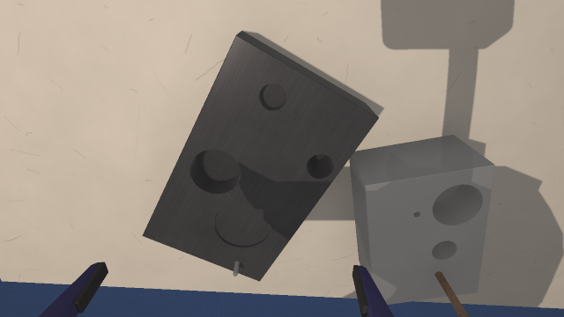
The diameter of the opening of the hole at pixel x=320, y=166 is 0.023 m.
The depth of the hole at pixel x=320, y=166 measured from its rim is 0.035 m.
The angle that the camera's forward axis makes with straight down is 26°.
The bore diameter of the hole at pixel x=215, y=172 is 0.042 m.
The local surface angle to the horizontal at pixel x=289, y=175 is 0°.
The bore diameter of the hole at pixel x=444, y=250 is 0.021 m.
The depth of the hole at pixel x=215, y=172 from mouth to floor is 0.022 m.
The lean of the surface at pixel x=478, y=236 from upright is 90°.
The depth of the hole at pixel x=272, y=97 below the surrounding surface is 0.009 m.
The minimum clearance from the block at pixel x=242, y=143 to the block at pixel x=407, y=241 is 0.014 m.
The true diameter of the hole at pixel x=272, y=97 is 0.020 m.
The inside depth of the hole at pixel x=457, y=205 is 0.034 m.
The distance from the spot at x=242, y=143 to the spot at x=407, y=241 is 0.162 m.
